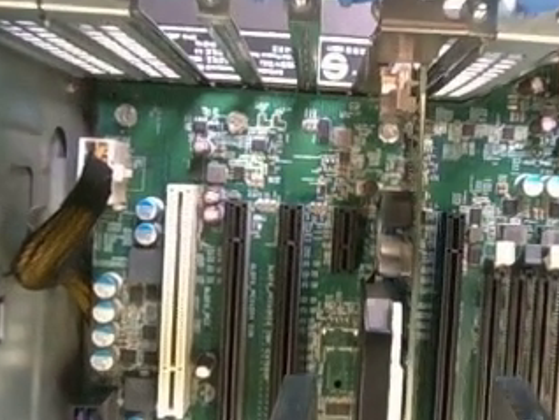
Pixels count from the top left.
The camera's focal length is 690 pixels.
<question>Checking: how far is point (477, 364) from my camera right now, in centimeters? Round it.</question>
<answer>26 cm</answer>
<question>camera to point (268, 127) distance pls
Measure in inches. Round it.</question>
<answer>11 in</answer>
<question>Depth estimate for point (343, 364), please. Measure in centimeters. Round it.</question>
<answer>27 cm</answer>
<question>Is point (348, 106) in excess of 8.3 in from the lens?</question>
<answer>yep</answer>
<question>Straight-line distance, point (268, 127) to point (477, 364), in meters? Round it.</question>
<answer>0.12 m</answer>
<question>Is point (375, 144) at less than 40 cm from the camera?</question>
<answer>yep</answer>
